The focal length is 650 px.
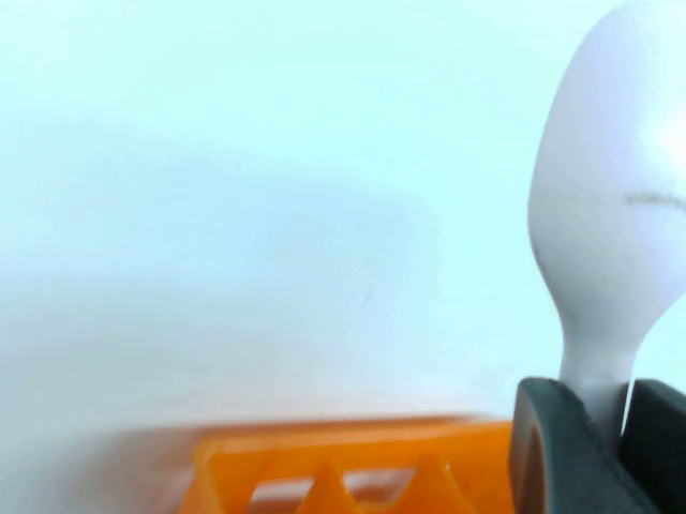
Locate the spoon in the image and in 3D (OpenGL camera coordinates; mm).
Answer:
(605, 213), at (45, 9, -110)

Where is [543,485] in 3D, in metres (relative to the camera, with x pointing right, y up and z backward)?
(0.025, -0.027, -0.080)

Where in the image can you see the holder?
(354, 465)

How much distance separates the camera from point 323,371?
0.31m

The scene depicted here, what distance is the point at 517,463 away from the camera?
0.11m

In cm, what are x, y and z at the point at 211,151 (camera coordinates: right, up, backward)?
(-4.5, 4.1, -23.1)

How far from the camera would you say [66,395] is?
0.27 m

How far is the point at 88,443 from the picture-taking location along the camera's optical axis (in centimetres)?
28.4

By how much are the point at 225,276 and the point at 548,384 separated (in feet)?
0.57

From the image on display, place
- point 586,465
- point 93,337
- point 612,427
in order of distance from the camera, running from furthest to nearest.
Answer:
point 93,337, point 612,427, point 586,465

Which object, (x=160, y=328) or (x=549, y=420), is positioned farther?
(x=160, y=328)

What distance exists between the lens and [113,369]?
26.5 centimetres

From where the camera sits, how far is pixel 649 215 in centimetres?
10.8

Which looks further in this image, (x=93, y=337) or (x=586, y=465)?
(x=93, y=337)

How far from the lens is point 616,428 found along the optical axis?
4.41 inches

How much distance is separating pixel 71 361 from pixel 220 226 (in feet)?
0.26

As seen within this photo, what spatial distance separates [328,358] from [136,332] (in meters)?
0.09

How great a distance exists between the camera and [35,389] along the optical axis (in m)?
0.26

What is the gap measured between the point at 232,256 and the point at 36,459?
0.411 feet
